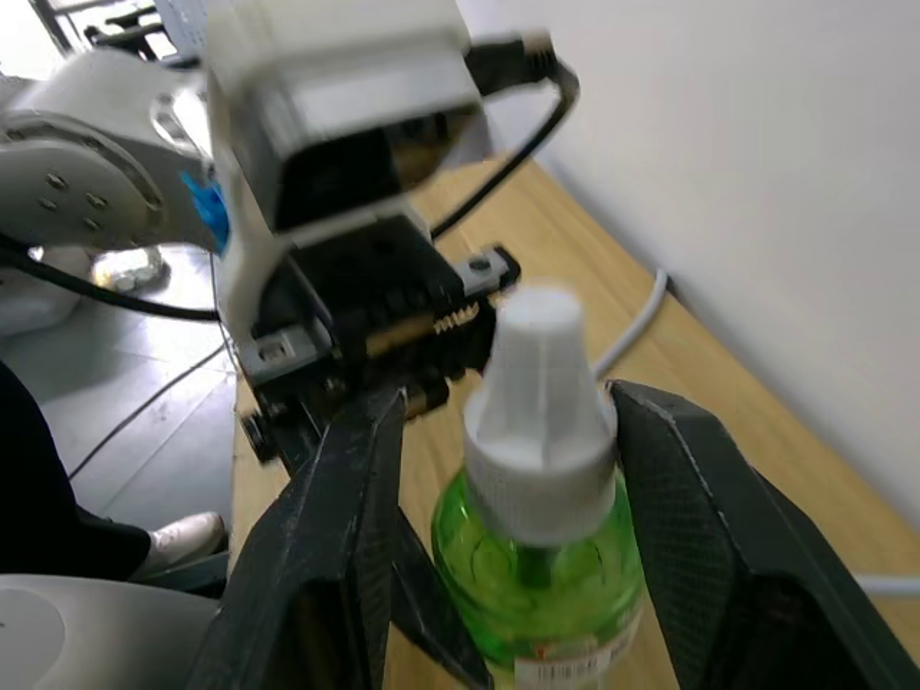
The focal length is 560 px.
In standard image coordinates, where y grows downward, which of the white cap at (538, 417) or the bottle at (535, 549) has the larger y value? The bottle
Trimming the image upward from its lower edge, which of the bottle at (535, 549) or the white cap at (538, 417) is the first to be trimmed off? The bottle
